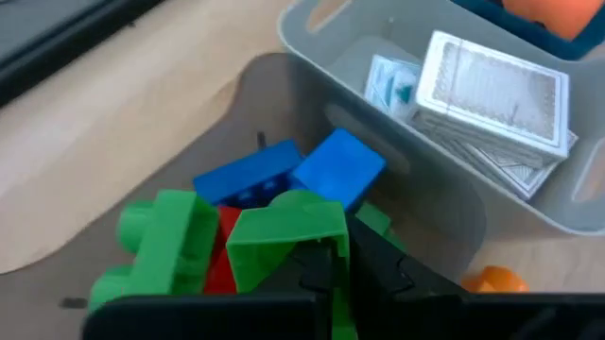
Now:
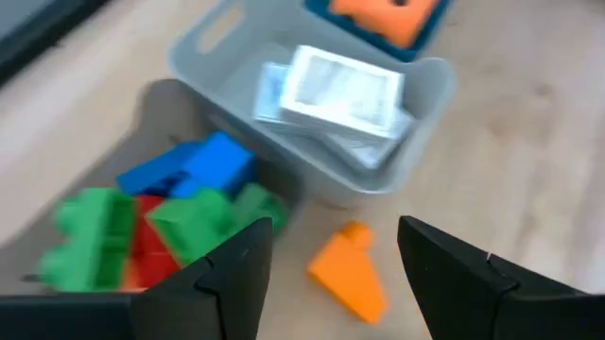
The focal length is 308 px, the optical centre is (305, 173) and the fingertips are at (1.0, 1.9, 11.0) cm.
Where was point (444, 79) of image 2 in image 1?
out of view
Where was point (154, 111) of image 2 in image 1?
[250, 95]
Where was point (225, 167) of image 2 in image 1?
[354, 174]
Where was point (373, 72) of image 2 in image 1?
[533, 68]
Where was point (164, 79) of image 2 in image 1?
[270, 53]
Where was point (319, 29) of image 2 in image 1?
[442, 18]
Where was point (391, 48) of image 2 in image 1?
[550, 41]
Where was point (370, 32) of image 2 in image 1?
[524, 19]
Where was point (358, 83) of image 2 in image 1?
[514, 81]
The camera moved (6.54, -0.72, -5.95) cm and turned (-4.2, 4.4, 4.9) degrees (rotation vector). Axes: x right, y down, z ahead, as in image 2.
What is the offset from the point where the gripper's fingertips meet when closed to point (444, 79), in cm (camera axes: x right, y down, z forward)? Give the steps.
In image 1: out of view, so can't triangulate
Estimated depth ~ 24.3 cm
Right of the camera ~ 11.1 cm
Down from the camera ~ -7.5 cm
From the fingertips = (right, down, depth) - fingertips = (11.1, -7.5, 24.3) - (1.0, 1.9, 11.0) = (10.1, -9.4, 13.3) cm
Between the fingers? no
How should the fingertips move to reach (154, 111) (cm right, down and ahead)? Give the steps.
In image 1: (250, 95)
Lens distortion: small
With the camera's turn undone = (250, 95) rotated by (4.2, -4.4, -4.9) degrees = (216, 75)
Disparity in x = 216 - 154 = 62 px
Pixels from centre = 216 - 305 = -89 px
Depth = (focal length * move right - pixels from centre * move ahead) / disparity = (308 * 6.54 - (-89) * (-5.95)) / 62 = (2014.32 - 529.55) / 62 = 1484.77 / 62 = 23.9 cm
Right of the camera = (x - centre x) * depth / focal length = (154 - 305) * 23.9 / 308 = -11.7 cm
Down from the camera = (y - centre y) * depth / focal length = (111 - 173) * 23.9 / 308 = -4.8 cm
From the fingertips = (right, down, depth) - fingertips = (-11.7, -4.8, 23.9) - (1.0, 1.9, 11.0) = (-12.7, -6.7, 12.9) cm
Between the fingers? no
